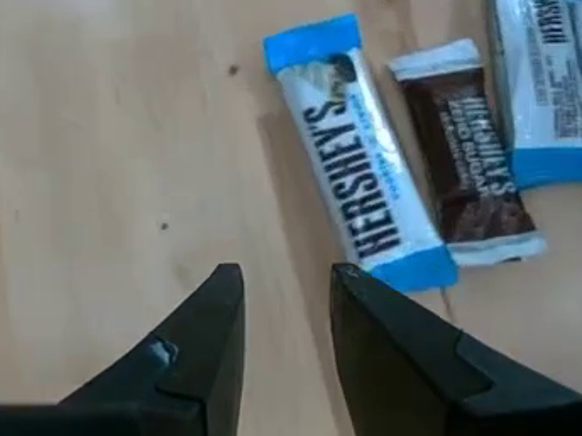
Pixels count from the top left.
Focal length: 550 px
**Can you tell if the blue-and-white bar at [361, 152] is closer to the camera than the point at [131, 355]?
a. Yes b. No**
b

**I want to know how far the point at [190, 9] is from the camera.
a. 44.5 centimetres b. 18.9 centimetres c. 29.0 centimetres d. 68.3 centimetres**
b

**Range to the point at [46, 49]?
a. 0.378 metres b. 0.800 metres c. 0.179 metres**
c

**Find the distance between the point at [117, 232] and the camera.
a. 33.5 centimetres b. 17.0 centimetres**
b

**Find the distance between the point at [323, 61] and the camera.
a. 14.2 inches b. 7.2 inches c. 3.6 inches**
b

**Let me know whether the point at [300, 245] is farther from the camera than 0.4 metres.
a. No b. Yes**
a

